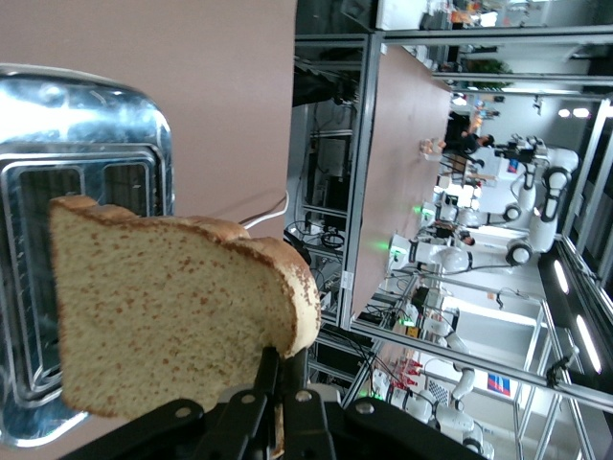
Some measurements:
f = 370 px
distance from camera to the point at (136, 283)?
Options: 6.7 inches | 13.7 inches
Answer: 6.7 inches
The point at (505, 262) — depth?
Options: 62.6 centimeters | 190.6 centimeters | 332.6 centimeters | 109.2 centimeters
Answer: 190.6 centimeters
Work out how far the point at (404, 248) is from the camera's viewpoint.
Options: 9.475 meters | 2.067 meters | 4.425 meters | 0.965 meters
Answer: 2.067 meters
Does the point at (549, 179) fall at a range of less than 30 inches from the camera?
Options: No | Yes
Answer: No
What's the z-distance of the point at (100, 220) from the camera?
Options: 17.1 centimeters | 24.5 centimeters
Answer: 17.1 centimeters
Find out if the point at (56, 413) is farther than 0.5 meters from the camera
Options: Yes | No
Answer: No
